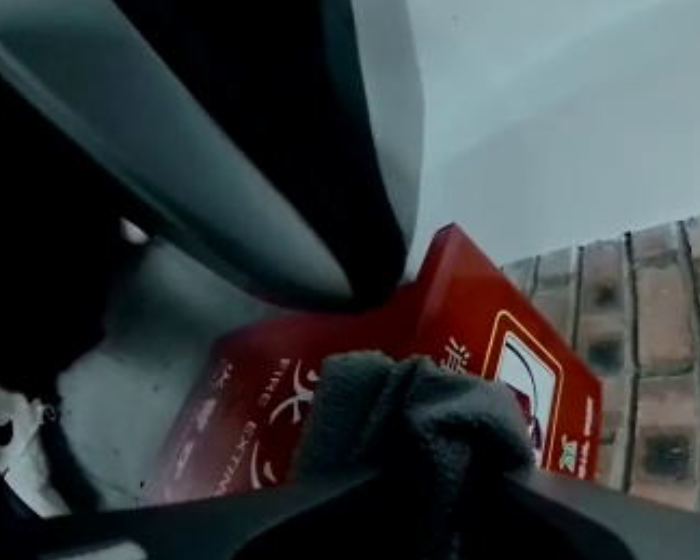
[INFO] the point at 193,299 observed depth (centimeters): 63.4
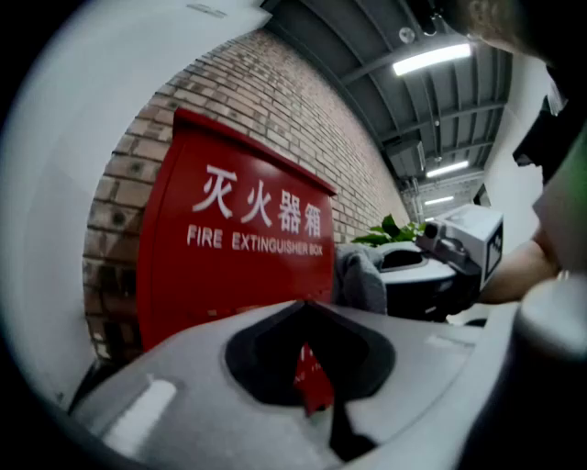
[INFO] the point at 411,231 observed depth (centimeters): 43.7
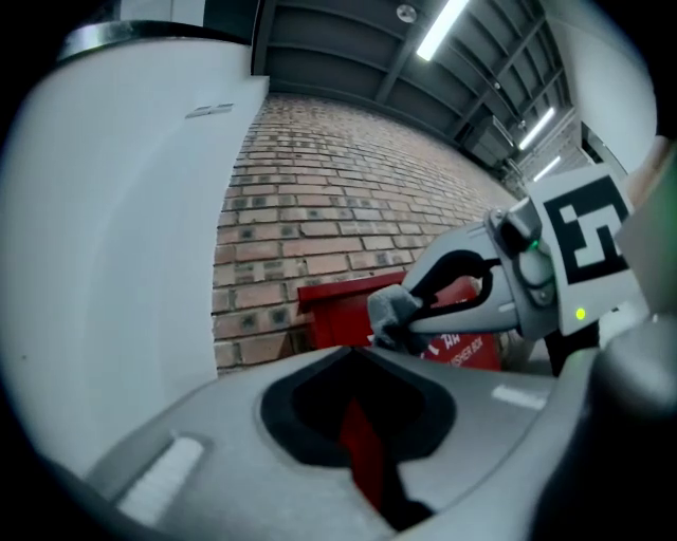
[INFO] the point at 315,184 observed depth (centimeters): 55.2
